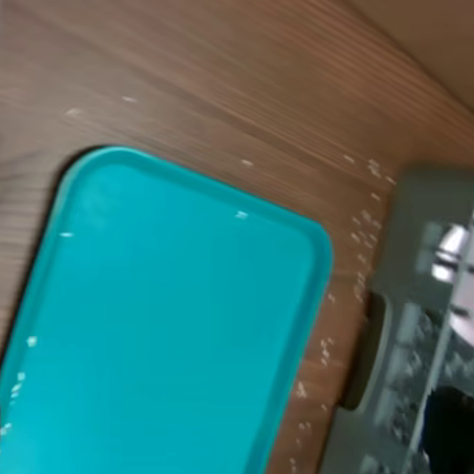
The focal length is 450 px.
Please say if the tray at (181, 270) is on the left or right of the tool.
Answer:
Left.
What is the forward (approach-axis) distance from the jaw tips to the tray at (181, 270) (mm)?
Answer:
289 mm.
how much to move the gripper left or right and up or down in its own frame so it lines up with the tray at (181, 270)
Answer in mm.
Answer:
29 mm left and 132 mm down.
